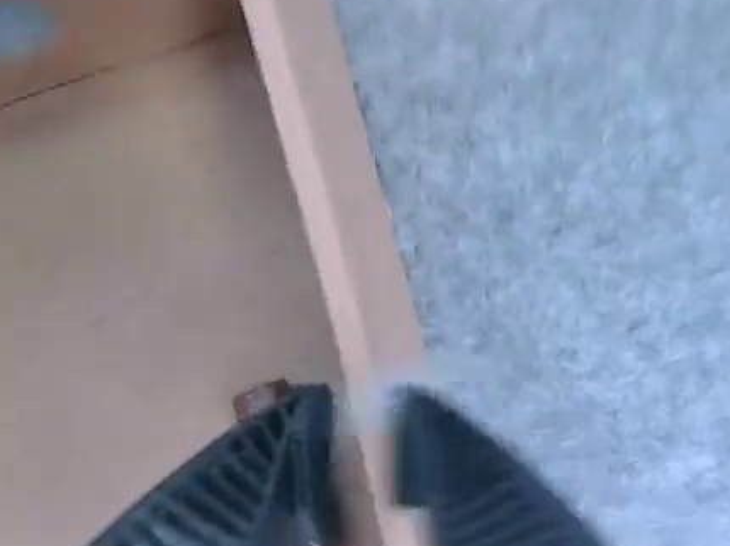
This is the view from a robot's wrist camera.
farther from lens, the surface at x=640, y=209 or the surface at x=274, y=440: the surface at x=640, y=209
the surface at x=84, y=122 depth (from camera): 24.9 centimeters
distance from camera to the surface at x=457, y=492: 10.1 centimeters
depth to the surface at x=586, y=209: 20.1 centimeters
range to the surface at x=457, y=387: 21.1 centimeters
